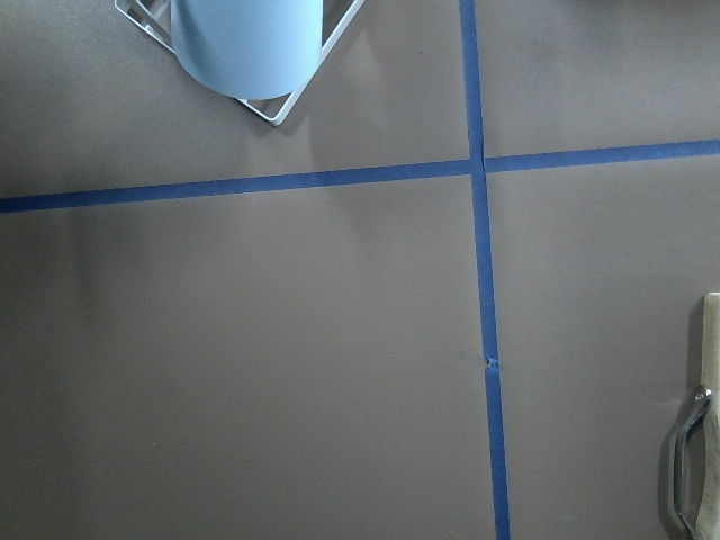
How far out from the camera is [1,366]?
1.203ft

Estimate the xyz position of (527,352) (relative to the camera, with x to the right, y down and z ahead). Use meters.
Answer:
(0.113, 0.054, 0.357)

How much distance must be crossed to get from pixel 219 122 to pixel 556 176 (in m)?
0.230

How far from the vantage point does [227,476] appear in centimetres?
36.6

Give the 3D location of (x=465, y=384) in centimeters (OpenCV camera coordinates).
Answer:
(7.2, 7.6, 35.9)

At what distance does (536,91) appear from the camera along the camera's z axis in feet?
1.145

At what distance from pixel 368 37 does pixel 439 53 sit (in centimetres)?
4.9

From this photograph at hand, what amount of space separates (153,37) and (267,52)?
159mm

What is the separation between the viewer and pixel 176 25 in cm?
24.3

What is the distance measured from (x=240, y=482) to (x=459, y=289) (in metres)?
0.203

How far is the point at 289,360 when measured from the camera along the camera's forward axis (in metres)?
0.361

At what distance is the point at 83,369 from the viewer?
1.198 feet

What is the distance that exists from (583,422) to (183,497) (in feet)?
0.925

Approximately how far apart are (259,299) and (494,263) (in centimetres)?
16.2

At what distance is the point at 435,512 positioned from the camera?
363 millimetres

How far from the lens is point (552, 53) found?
34.7cm

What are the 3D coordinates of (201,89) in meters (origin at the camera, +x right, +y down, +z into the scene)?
(-0.108, -0.125, 0.355)

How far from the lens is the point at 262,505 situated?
0.366 meters
